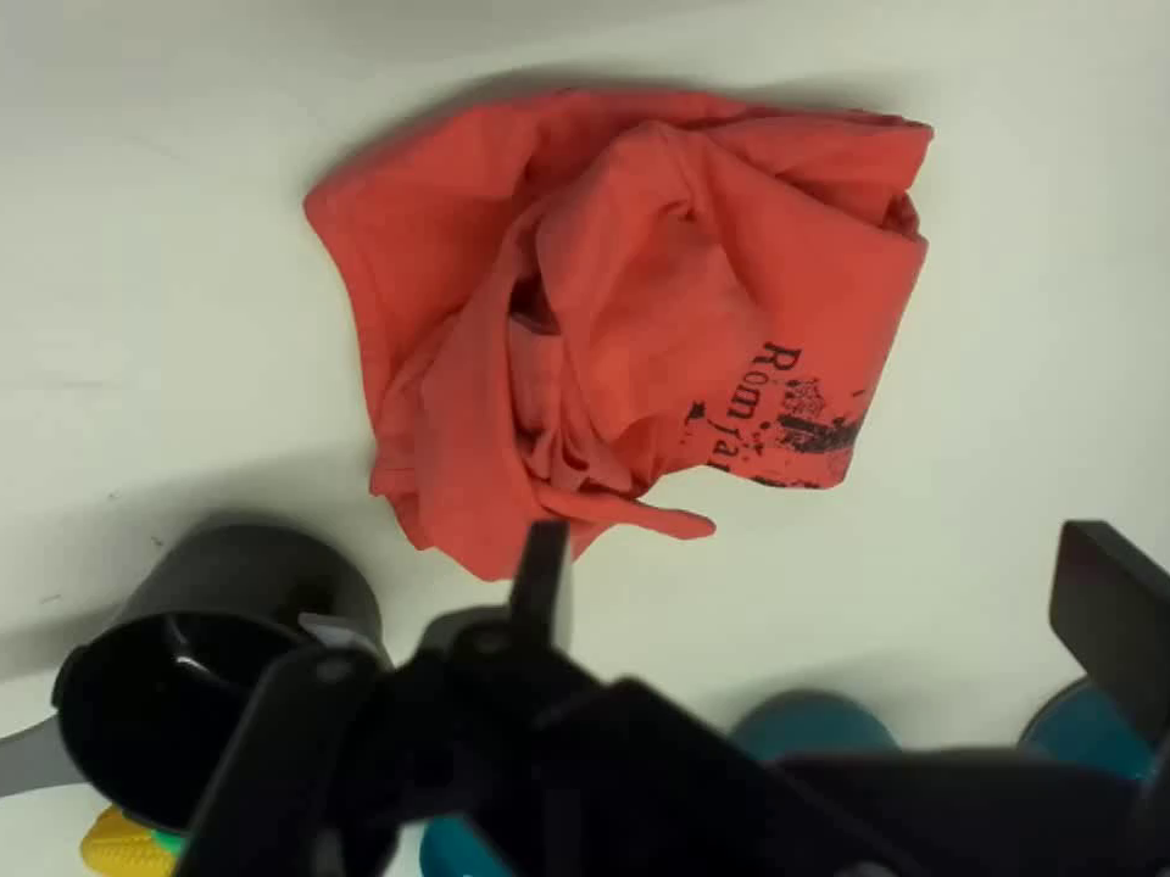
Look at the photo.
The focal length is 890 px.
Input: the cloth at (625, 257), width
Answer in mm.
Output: 235mm
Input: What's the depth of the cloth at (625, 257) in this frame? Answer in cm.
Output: 32.6cm
